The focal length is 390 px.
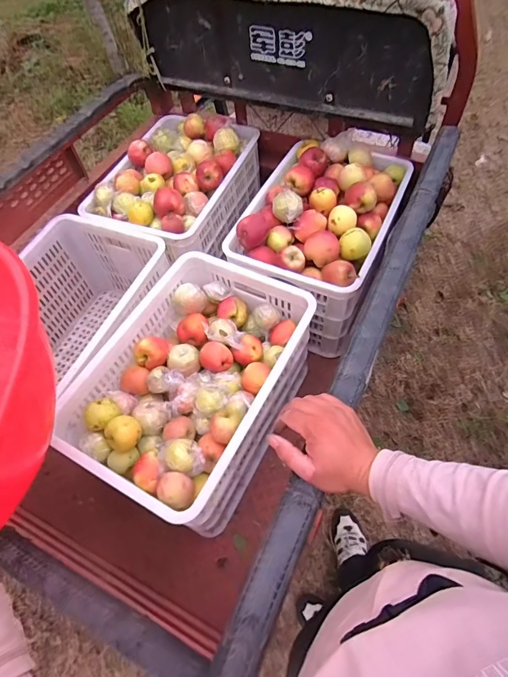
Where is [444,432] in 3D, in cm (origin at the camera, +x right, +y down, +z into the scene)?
(70.1, 34.5, 142.4)

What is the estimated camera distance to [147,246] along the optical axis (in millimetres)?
1000

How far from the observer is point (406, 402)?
1.511m

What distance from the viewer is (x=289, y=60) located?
0.960 metres

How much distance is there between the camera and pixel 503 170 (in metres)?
2.228

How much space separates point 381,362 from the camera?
161.6 cm

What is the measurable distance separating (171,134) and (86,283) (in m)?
0.518

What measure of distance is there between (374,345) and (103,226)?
75.5 cm

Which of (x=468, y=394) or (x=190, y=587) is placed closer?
(x=190, y=587)

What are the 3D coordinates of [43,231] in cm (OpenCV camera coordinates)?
(-55.5, -28.1, 101.8)

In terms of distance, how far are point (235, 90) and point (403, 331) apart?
1127 mm

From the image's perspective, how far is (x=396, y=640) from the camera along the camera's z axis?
28.9 cm

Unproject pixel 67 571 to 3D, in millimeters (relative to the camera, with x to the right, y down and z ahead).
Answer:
(-289, 362, 601)

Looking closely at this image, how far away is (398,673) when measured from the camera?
0.270 metres

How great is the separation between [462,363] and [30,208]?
1.590 metres

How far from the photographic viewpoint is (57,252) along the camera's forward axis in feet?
3.464

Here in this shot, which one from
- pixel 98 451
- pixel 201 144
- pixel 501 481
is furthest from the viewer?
pixel 201 144

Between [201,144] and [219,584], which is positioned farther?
[201,144]

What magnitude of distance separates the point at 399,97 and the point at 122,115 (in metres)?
2.115

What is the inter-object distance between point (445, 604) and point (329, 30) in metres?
1.063

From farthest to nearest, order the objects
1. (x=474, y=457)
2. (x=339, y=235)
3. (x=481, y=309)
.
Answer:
(x=481, y=309) > (x=474, y=457) > (x=339, y=235)

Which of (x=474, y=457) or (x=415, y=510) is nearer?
(x=415, y=510)

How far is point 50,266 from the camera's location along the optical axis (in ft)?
3.424
